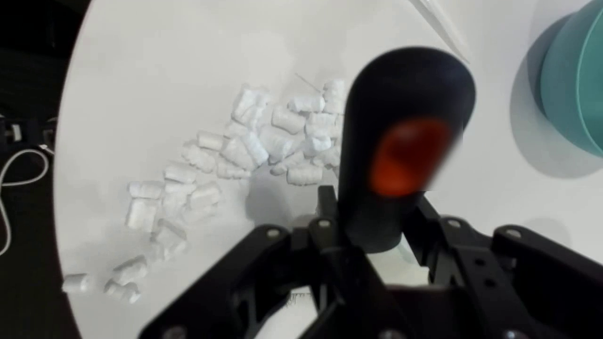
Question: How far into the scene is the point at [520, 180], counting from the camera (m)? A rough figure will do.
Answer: It's roughly 0.38 metres from the lens.

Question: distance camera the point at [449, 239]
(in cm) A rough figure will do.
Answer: Depth: 12 centimetres.

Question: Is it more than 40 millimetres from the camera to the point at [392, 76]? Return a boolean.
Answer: true

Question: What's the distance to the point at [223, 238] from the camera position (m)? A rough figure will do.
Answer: It's 0.32 metres away.

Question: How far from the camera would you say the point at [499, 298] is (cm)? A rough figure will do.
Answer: Estimated at 8 centimetres.

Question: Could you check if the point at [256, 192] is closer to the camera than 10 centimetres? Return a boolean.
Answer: false

